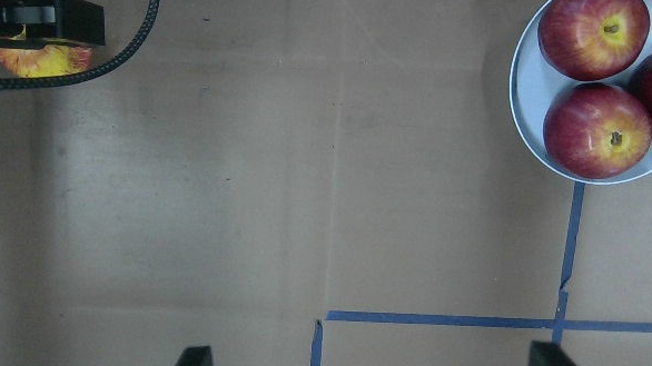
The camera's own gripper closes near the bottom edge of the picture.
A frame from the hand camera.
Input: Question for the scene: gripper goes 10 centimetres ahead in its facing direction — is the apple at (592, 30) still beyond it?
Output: Yes.
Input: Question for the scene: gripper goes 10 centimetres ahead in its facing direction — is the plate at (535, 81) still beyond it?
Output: Yes.
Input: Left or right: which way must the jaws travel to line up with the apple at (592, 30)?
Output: right
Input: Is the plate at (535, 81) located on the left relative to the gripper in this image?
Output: No.
